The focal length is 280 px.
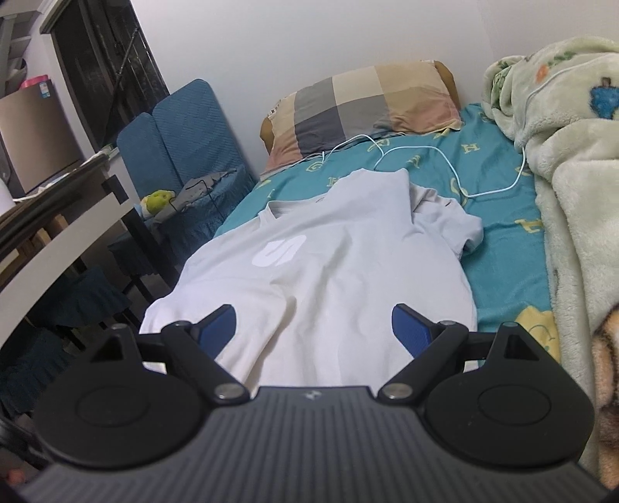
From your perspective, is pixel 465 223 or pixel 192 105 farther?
pixel 192 105

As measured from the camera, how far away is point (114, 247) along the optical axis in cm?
116.5

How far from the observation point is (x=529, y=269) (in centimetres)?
26.9

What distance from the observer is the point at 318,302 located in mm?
318

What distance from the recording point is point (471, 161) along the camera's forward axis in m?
0.53

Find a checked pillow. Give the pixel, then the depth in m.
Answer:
[368, 105], 0.896 m

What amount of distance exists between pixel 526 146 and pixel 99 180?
3.616 feet

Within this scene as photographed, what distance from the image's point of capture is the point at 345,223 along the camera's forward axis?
1.423 ft

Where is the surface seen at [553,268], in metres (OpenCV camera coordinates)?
(0.230, 0.029, 0.205)

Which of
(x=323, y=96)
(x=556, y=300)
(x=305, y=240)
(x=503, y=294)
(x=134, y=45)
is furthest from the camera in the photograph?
(x=134, y=45)

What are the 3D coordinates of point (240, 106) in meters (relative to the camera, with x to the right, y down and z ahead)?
(-0.352, -0.631, 1.241)

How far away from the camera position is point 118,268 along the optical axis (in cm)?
135.4

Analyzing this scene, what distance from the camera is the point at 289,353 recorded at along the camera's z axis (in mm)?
261

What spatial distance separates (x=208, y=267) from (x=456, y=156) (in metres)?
0.58

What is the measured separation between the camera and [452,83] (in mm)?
911

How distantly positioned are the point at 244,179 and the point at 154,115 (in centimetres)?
63.1

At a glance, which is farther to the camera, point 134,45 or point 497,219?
point 134,45

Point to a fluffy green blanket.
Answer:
(573, 186)

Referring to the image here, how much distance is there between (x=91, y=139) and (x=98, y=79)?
18.29 inches

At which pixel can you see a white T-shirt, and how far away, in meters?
(329, 267), 0.358 meters
